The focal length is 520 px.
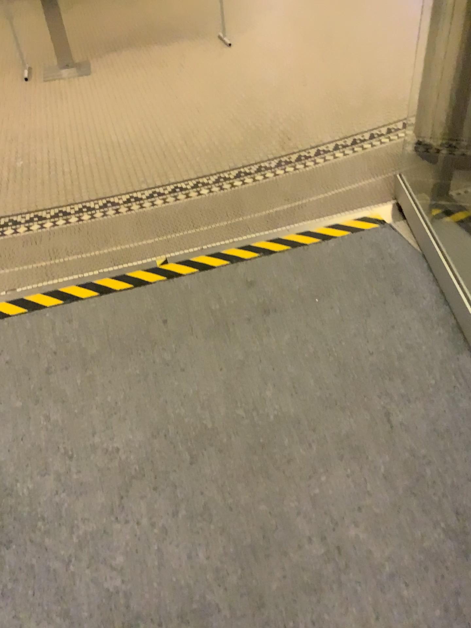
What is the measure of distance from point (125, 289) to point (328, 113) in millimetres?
2157

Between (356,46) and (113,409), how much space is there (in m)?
4.21

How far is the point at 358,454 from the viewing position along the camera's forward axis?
1489mm

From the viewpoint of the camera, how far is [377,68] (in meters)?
4.14

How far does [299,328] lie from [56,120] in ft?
9.26

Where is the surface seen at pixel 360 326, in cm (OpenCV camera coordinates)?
(46, 7, 189)

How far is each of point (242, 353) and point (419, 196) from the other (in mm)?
1352

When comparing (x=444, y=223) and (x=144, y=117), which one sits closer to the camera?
(x=444, y=223)

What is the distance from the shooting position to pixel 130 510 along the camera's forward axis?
4.64 feet

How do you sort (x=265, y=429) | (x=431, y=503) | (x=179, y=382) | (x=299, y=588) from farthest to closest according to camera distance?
1. (x=179, y=382)
2. (x=265, y=429)
3. (x=431, y=503)
4. (x=299, y=588)

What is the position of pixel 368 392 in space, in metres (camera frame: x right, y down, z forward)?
(0.43, 0.27, 1.66)

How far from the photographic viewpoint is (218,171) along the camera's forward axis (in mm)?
2947

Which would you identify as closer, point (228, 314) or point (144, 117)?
point (228, 314)

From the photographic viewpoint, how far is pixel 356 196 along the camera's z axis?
2625mm

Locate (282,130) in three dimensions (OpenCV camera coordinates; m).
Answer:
(0.31, -1.15, 3.36)

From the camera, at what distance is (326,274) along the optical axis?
214 cm

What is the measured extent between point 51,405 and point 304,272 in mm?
1106

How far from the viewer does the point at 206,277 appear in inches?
86.5

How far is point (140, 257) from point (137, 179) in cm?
79

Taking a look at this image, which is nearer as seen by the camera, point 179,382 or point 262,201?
point 179,382

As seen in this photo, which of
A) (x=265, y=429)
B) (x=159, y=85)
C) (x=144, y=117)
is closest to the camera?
(x=265, y=429)

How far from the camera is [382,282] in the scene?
2.07 m

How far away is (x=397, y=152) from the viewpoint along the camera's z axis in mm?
2996
